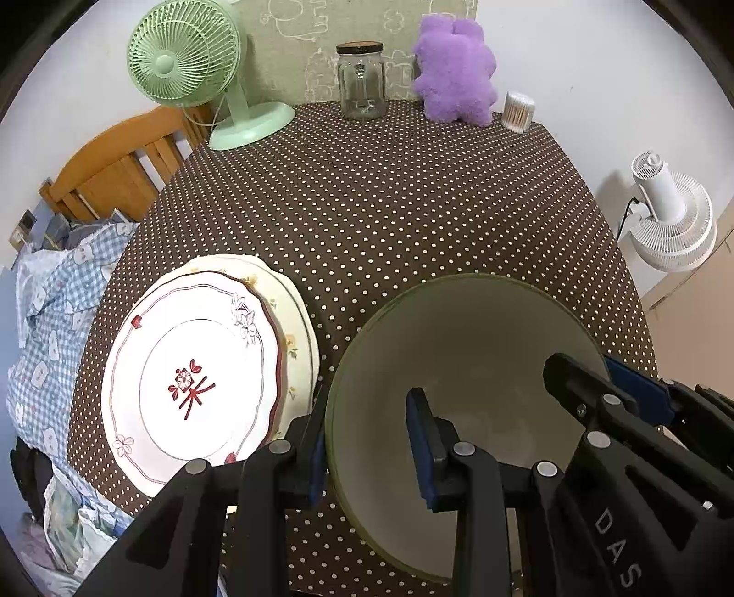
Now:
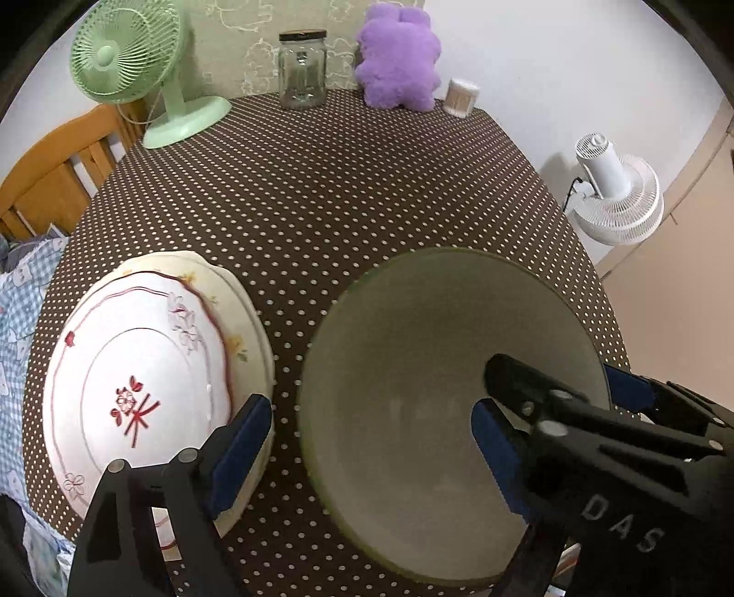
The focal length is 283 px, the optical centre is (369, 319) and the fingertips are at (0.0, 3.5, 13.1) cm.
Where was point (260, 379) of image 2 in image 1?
[306, 374]
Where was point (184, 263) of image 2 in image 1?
[247, 266]
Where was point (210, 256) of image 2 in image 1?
[272, 261]
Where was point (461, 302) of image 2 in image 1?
[494, 325]
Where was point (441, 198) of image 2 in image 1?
[492, 218]
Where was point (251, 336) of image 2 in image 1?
[302, 337]
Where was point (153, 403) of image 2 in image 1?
[210, 384]
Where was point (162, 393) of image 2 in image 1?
[219, 377]
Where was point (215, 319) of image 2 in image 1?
[272, 320]
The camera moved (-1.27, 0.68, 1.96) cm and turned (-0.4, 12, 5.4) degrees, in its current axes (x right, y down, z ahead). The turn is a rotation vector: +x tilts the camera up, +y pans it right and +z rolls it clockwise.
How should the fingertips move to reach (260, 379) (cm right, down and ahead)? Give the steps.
Same point in image 1: (306, 374)
Lens distortion: too large to triangulate
Estimated depth ~ 13.5 cm
Right of the camera ~ -5.6 cm
Down from the camera ~ 3.1 cm
From the fingertips = (right, down, depth) - fingertips = (-5.6, 3.1, 13.5) - (0.0, 3.5, 13.1) = (-5.6, -0.4, 0.4) cm
Between the fingers? no
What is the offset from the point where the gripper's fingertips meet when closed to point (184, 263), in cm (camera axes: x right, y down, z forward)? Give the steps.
Same point in image 1: (247, 266)
Lens distortion: too large to triangulate
Estimated depth ~ 15.8 cm
Right of the camera ~ -12.5 cm
Down from the camera ~ -3.8 cm
From the fingertips = (right, down, depth) - fingertips = (-12.5, -3.8, 15.8) - (0.0, 3.5, 13.1) = (-12.5, -7.3, 2.7) cm
Between the fingers? no
